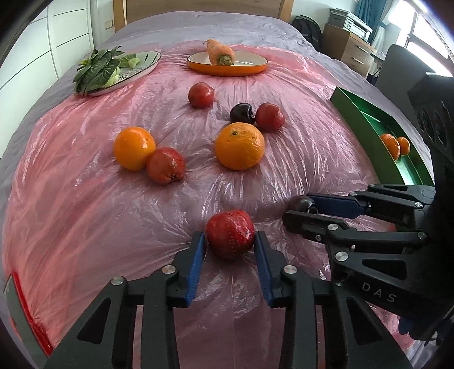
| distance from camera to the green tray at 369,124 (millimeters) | 175 |
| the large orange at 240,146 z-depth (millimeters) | 138 |
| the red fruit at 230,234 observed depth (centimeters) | 10.5 |
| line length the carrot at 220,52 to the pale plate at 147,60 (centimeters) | 19.7 |
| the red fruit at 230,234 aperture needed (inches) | 1.2 |
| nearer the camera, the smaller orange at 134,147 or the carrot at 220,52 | smaller orange |
